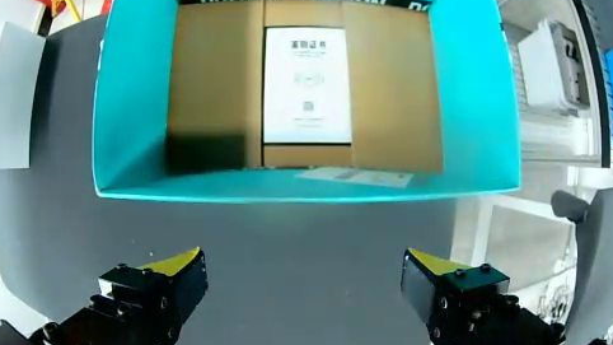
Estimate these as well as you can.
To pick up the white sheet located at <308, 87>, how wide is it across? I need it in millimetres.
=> about 114 millimetres
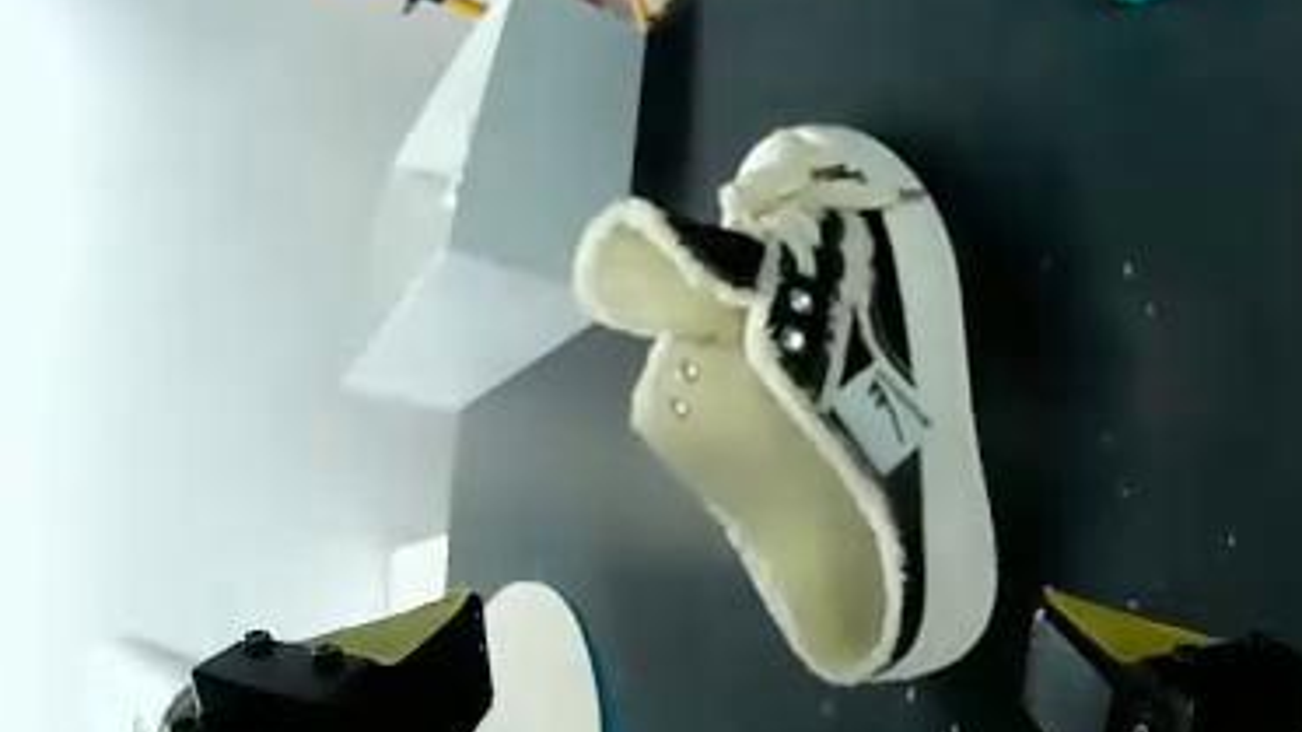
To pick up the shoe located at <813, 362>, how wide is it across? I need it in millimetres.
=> about 126 millimetres
